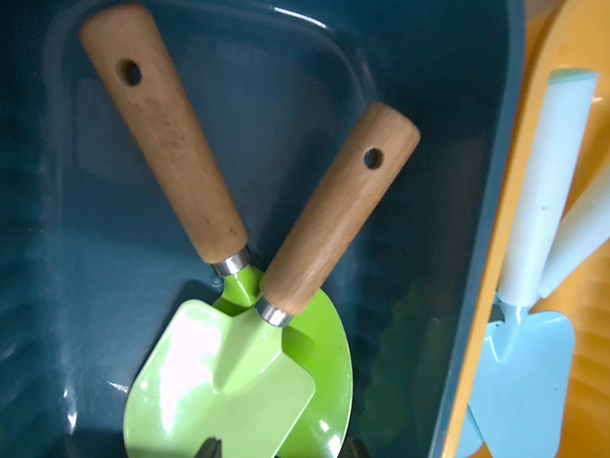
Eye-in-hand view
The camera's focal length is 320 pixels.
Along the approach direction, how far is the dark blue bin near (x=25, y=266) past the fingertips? 47mm
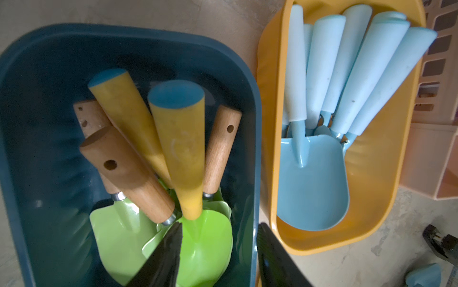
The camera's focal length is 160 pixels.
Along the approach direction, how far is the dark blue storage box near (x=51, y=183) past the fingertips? 29mm
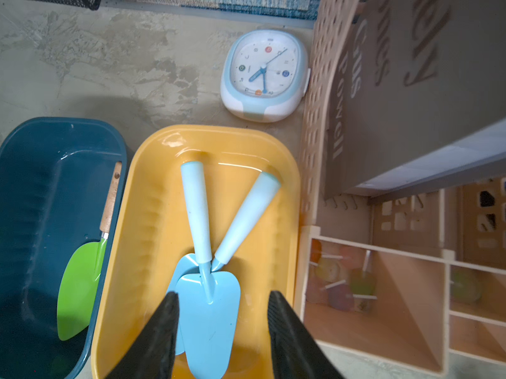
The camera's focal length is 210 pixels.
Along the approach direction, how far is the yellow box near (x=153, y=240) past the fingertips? 140mm
